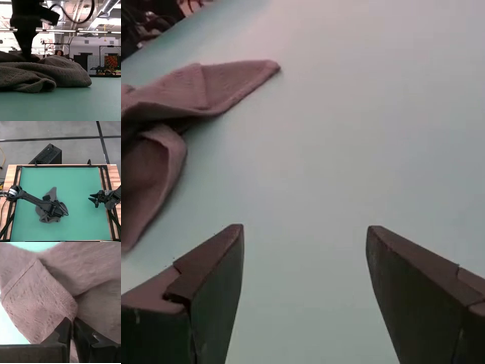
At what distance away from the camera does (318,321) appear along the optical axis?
0.642ft

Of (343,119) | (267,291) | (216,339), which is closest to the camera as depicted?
(216,339)

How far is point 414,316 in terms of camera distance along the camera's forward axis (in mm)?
80

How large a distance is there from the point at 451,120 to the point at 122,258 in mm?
317

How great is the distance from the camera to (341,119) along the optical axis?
0.323 meters

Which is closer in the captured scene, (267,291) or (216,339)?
(216,339)

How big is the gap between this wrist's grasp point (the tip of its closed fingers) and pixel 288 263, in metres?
0.129

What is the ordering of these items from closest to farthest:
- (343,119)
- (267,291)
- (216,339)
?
(216,339) < (267,291) < (343,119)

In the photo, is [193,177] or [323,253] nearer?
[323,253]

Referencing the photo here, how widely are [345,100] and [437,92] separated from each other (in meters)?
0.086

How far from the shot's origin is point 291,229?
252 millimetres

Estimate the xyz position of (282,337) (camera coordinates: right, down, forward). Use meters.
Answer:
(-0.013, 0.094, 0.197)

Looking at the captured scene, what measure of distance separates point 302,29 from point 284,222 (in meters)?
0.365

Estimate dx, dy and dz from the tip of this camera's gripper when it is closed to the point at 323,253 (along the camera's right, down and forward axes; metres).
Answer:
(0.013, 0.030, 0.118)

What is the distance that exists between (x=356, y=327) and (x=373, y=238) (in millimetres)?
107

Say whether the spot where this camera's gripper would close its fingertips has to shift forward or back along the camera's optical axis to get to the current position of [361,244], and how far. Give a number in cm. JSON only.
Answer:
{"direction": "forward", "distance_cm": 11.4}

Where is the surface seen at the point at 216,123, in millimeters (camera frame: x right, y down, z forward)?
(-111, -76, 411)

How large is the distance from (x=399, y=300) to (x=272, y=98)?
1.138 ft

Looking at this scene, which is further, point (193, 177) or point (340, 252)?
point (193, 177)

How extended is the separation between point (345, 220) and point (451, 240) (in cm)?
7.0

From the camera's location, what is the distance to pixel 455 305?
2.57 inches

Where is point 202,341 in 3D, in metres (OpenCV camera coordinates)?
(-0.021, 0.033, 0.065)

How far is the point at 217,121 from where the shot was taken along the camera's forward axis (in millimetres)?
411

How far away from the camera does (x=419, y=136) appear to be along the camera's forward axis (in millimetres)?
272

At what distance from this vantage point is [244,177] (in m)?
0.317

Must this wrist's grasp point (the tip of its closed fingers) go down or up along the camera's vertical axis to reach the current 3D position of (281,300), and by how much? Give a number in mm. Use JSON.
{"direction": "down", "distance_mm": 59}

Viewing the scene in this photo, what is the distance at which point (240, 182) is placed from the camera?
0.314m
